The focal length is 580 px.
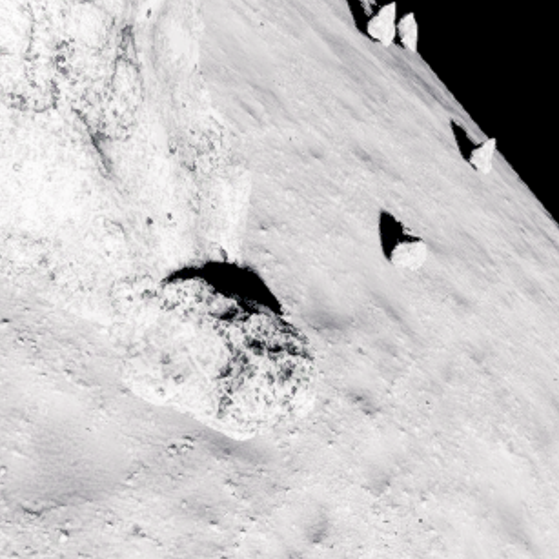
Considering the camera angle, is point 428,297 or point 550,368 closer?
point 428,297

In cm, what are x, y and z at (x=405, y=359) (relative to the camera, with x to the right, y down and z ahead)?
(188, 124, 873)

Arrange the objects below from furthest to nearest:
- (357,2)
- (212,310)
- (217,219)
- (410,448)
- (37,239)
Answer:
(357,2) → (410,448) → (217,219) → (212,310) → (37,239)

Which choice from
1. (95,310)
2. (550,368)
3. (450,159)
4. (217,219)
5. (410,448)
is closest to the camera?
(95,310)

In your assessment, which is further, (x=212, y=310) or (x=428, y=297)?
(x=428, y=297)

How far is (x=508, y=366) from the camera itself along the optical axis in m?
11.2

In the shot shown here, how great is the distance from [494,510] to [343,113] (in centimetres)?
729

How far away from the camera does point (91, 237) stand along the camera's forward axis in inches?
196

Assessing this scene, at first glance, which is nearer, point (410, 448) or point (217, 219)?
point (217, 219)

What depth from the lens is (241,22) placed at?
10289 mm

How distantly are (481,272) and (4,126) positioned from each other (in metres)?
9.97

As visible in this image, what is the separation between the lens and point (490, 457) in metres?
9.10

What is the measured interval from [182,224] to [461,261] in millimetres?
7372

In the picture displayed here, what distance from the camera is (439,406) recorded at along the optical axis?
8764mm

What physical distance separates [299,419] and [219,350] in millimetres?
1192

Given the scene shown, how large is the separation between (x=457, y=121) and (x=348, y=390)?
1155 cm

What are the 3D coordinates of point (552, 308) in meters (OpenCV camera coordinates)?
(6.66, 0.81, 14.58)

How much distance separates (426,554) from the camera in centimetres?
685

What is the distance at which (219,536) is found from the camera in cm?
498

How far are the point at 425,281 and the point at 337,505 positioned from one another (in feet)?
17.0

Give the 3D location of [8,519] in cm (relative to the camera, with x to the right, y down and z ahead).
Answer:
(-193, 170, 384)

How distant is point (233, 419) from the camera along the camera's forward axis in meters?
5.46

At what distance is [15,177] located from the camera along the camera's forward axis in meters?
4.68
